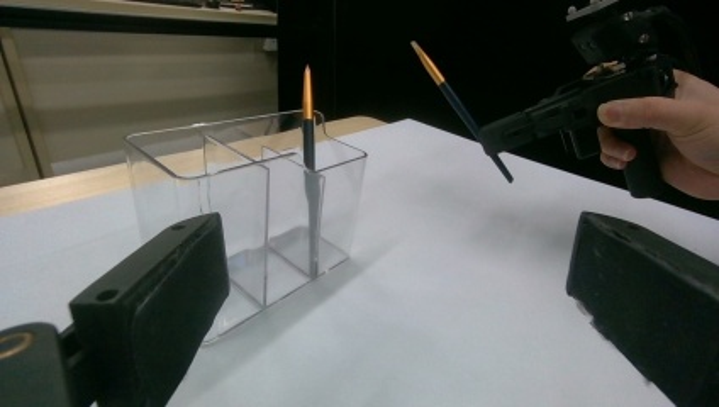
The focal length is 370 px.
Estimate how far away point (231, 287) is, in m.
0.194
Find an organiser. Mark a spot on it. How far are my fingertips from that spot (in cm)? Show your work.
Where the fingertips would meet: pixel (391, 228), depth ≈ 11.4 cm
Organiser: pixel (246, 211), depth ≈ 17.9 cm
Forward = object depth - fingertip depth = 17.9 - 11.4 = 6.5 cm
Right of the fingertips ≈ -6.5 cm
Down from the fingertips ≈ -0.4 cm
Total distance = √(forward² + right² + down²) = √(6.5² + (-6.5)² + (-0.4)²) = 9.2 cm
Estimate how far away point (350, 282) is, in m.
0.262
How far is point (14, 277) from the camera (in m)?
0.221
